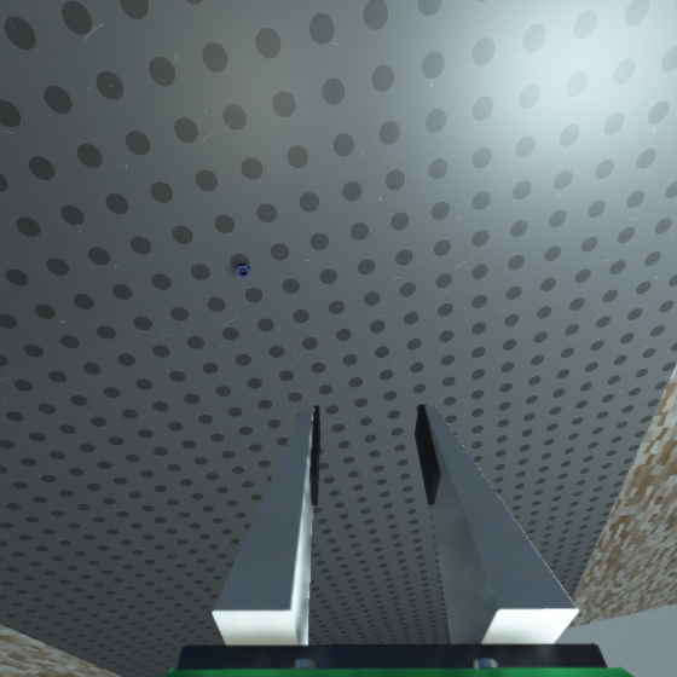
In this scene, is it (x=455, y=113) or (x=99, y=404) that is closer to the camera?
(x=455, y=113)

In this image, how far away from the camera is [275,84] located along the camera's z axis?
0.236 m

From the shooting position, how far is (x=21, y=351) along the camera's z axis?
12.77 inches

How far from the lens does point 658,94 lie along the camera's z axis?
26.8 cm

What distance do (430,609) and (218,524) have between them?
54.9cm

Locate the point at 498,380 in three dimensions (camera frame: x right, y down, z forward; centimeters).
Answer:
(16.4, 4.3, 42.1)

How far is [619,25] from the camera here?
0.790 ft

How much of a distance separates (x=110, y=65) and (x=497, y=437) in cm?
48.3

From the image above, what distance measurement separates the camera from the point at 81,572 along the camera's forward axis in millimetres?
550

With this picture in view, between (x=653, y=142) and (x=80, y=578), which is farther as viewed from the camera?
(x=80, y=578)

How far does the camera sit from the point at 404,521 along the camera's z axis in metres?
0.580

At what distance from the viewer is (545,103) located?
0.262 meters

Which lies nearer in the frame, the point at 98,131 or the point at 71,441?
the point at 98,131

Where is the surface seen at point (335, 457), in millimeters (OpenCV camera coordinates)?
(-3, 135, 466)

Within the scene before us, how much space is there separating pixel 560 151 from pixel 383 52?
14.0 centimetres

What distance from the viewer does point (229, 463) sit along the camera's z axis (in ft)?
1.467

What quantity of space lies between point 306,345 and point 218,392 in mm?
96
